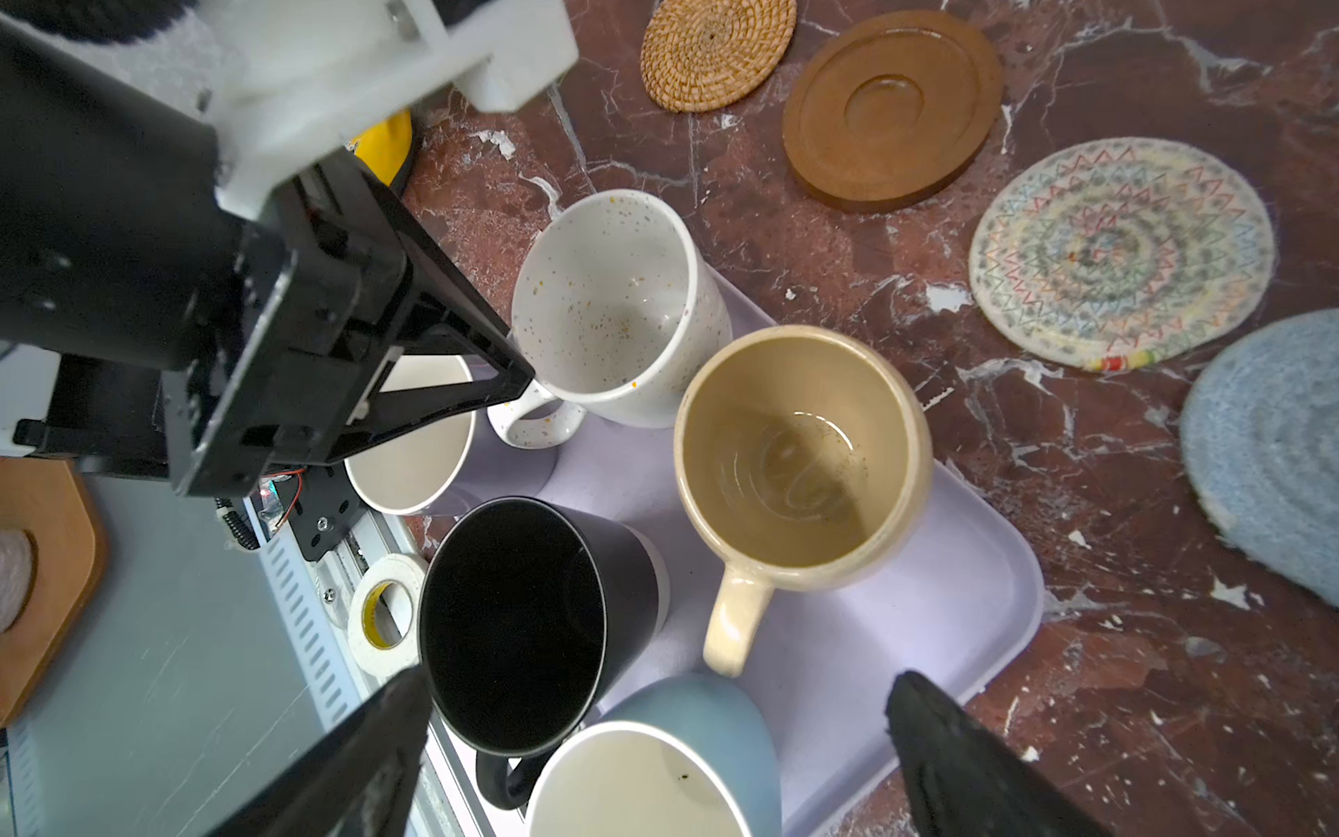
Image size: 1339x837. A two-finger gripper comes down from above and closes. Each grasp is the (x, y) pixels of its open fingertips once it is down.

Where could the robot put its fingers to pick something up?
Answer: [[707, 561], [944, 536]]

